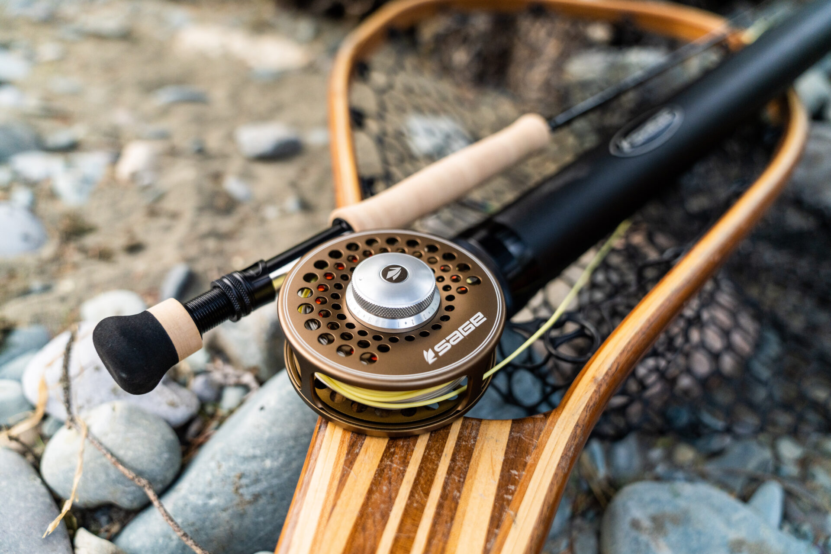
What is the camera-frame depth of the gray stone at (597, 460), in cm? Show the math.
Edge pixels: (586, 445), (608, 474)
True size across the view ≈ 2.1 cm
Size in pixels = √((608 − 586)² + (474 − 445)²) = 36 px
Focal length ≈ 880 px
Distance = focal length × true size / size in pixels = 880 × 2.1 / 36 = 51.3 cm
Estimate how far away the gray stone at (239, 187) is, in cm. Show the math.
Edge pixels: (224, 178), (250, 197)
True size across the view ≈ 2.7 cm
Size in pixels = √((250 − 224)² + (197 − 178)²) = 32 px
Distance = focal length × true size / size in pixels = 880 × 2.7 / 32 = 74.2 cm
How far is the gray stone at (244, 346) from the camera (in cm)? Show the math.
Edge pixels: (205, 346), (277, 316)
True size across the view ≈ 4.6 cm
Size in pixels = √((277 − 205)² + (346 − 316)²) = 78 px
Distance = focal length × true size / size in pixels = 880 × 4.6 / 78 = 51.9 cm
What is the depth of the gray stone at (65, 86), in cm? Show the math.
Edge pixels: (48, 85), (82, 85)
True size across the view ≈ 3.2 cm
Size in pixels = 82 − 48 = 34 px
Distance = focal length × true size / size in pixels = 880 × 3.2 / 34 = 82.8 cm
